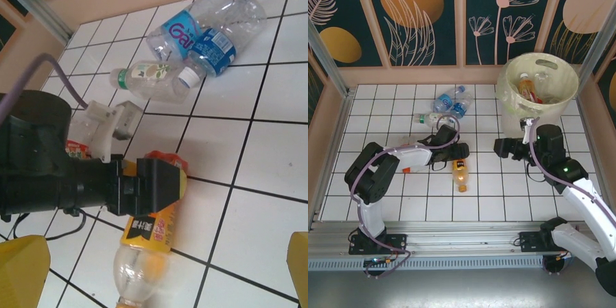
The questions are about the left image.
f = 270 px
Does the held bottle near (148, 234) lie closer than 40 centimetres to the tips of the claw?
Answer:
yes
